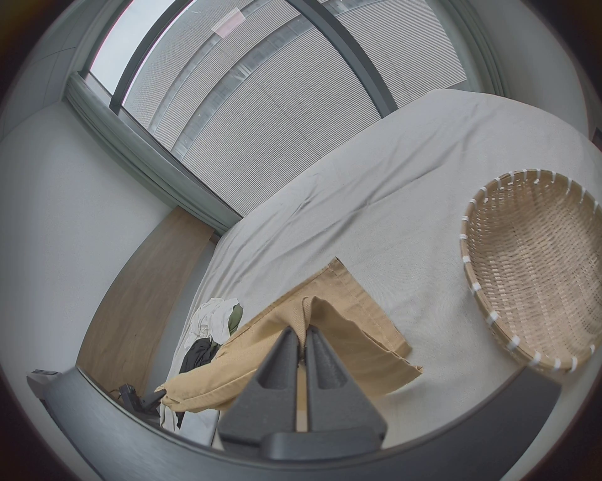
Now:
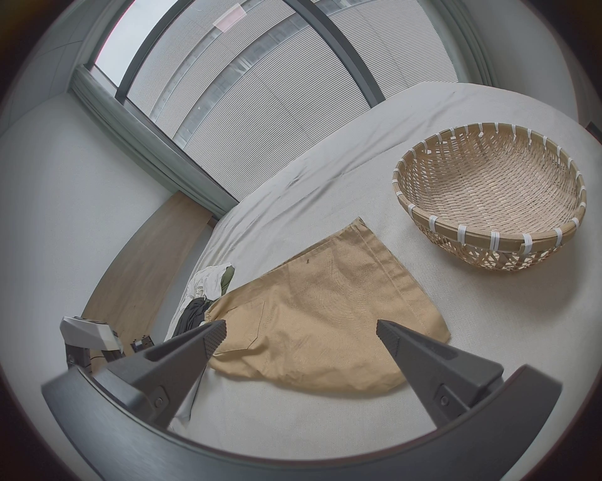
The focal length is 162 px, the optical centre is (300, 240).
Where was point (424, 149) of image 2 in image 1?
[483, 198]
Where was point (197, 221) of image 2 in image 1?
[198, 239]
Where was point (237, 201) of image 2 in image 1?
[240, 216]
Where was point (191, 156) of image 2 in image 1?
[189, 169]
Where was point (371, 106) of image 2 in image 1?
[382, 115]
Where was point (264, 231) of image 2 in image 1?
[275, 267]
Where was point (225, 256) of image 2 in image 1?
[230, 287]
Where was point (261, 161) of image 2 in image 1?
[264, 174]
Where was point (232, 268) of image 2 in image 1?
[240, 307]
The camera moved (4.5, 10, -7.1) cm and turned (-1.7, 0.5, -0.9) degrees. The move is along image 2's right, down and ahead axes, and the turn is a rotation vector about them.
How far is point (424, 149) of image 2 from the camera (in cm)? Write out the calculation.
Same point in image 1: (483, 198)
Lens distortion: too large to triangulate
Depth by eye ≈ 21.8 cm
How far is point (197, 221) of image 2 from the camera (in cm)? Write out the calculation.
Same point in image 1: (198, 239)
Lens distortion: too large to triangulate
Depth by eye ≈ 123.4 cm
